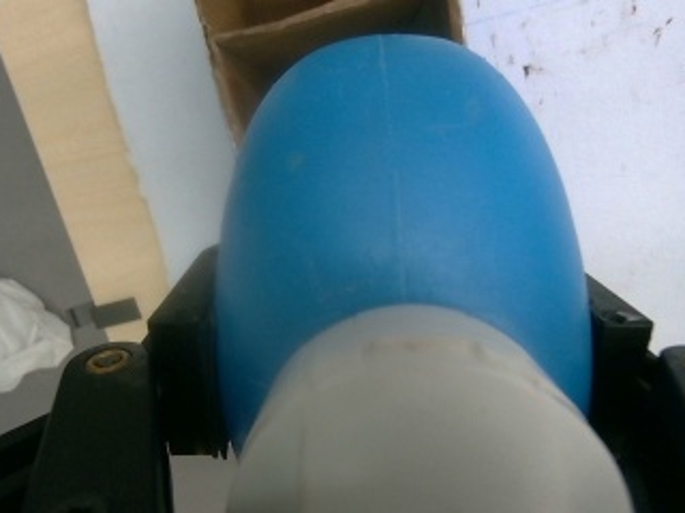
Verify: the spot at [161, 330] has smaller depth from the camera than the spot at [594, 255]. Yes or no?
yes
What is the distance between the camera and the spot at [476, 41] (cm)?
33.0 cm
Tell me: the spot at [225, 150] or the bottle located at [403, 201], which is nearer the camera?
the bottle located at [403, 201]
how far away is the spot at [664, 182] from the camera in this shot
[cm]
34.9 cm
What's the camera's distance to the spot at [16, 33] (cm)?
36.1 cm
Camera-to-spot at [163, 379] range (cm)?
7.8 cm
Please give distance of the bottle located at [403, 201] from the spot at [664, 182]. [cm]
36.5 cm
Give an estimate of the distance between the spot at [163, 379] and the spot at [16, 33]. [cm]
41.6 cm
